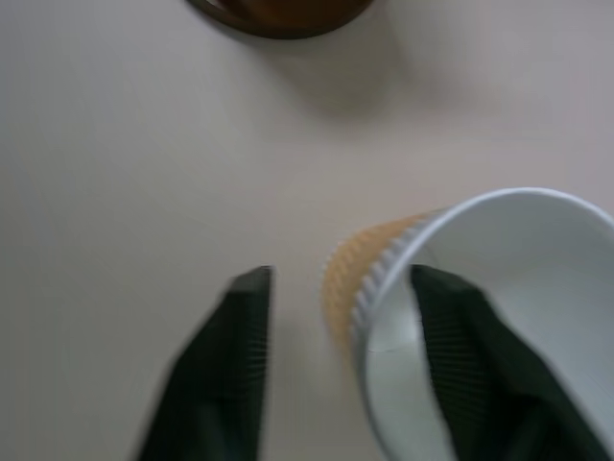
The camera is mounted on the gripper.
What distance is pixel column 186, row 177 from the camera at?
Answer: 14.8 cm
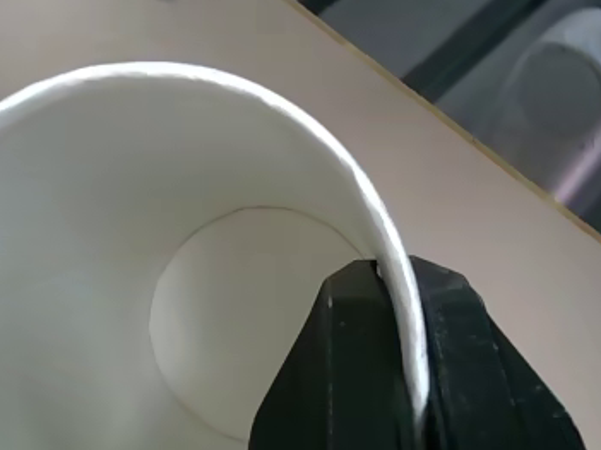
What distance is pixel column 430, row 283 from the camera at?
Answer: 7.5 cm
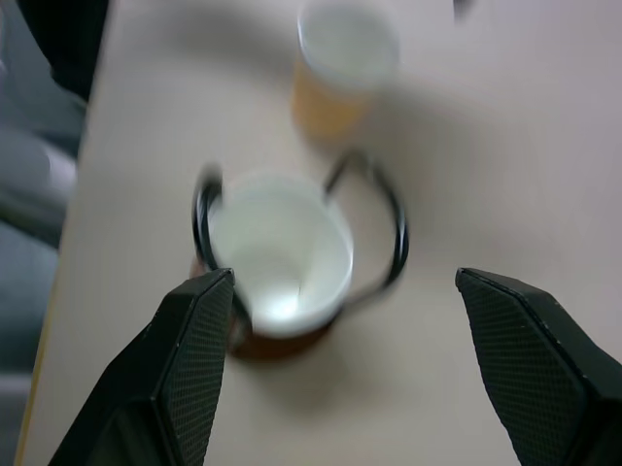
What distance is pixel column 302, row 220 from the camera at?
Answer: 21.9 cm
